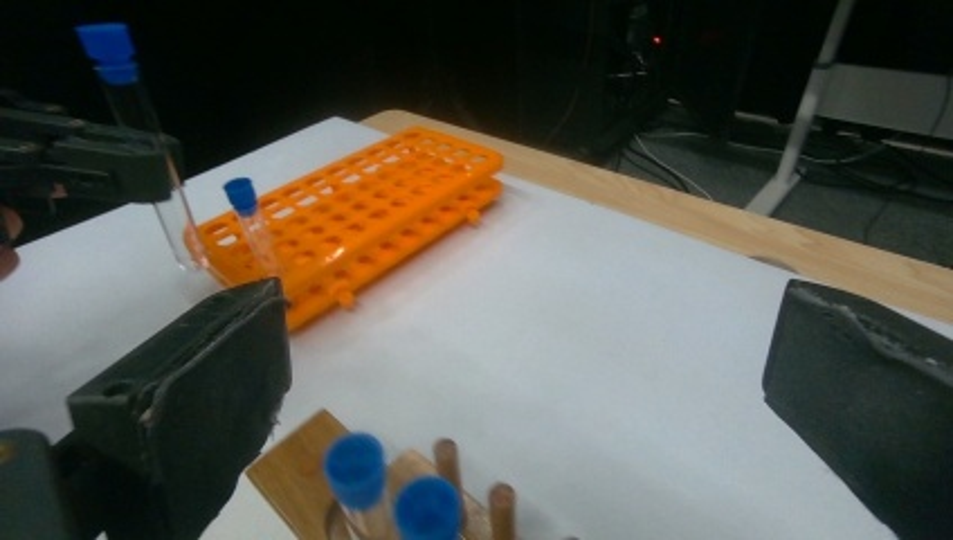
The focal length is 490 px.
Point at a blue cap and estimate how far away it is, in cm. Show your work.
Location: (356, 466)
Edges: (355, 433), (355, 509)
Apparent size = 509 - 433 = 76 px
True size ~ 2.0 cm
Distance from the camera = focal length * true size / apparent size = 490 * 2.0 / 76 = 12.9 cm
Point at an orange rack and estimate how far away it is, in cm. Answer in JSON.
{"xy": [362, 212], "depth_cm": 37.5}
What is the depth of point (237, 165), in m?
0.567
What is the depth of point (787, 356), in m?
0.079
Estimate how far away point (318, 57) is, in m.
1.312
